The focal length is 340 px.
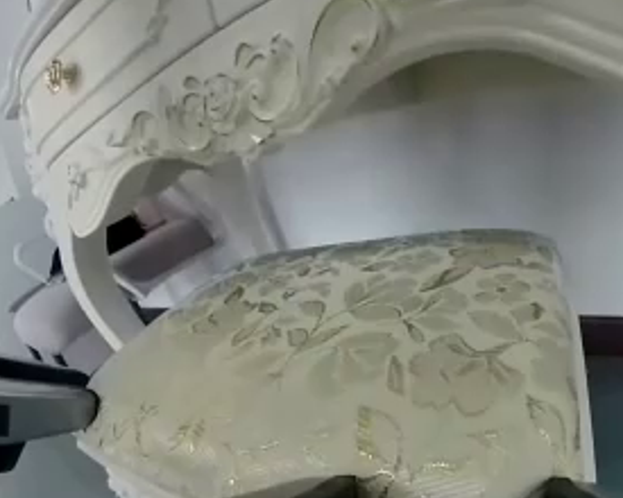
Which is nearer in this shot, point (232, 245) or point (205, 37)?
point (205, 37)

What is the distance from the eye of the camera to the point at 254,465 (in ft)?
0.36

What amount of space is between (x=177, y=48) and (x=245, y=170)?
0.56 m

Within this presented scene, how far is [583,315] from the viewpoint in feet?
1.67

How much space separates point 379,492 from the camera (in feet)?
0.28

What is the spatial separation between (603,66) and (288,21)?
16.6cm

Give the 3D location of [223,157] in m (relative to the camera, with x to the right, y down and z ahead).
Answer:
(-0.067, -0.068, 0.272)

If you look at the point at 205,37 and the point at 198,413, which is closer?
the point at 198,413

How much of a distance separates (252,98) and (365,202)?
1.644 feet

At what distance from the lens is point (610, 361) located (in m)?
0.47

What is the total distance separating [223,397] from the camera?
0.14 meters

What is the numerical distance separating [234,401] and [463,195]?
55.5cm

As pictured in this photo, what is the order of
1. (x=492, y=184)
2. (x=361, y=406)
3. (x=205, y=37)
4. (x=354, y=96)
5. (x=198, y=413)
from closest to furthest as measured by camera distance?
(x=361, y=406)
(x=198, y=413)
(x=354, y=96)
(x=205, y=37)
(x=492, y=184)

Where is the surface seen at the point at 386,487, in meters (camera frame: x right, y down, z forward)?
(0.017, 0.070, 0.085)

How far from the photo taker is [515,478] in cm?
6.9

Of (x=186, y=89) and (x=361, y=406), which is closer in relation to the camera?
(x=361, y=406)

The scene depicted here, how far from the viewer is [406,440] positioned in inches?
3.60

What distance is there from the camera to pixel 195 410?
14.0 cm

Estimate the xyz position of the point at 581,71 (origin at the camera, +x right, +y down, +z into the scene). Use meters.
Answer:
(0.107, -0.085, 0.113)

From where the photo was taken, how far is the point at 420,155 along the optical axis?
594mm

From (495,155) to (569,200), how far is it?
149 mm

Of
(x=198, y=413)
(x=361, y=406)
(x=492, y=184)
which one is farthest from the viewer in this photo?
(x=492, y=184)
